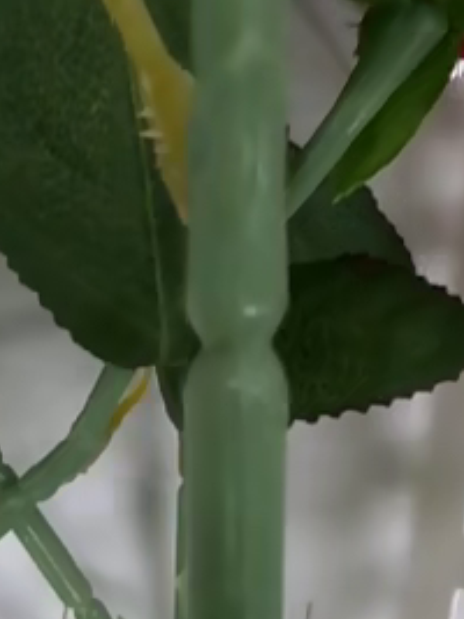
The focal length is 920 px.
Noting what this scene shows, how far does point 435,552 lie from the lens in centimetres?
18.4

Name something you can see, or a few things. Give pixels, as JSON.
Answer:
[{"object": "red rose stem", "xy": [235, 249]}]

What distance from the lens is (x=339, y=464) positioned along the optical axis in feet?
0.609

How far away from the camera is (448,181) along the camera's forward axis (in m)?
0.188

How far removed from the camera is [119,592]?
171 millimetres

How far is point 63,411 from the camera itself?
16.6 centimetres

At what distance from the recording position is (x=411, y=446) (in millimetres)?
189

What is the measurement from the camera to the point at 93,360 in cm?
16.7

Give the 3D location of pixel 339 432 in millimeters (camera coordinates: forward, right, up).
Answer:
(185, 22, -25)

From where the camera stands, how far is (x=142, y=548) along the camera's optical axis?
172 millimetres
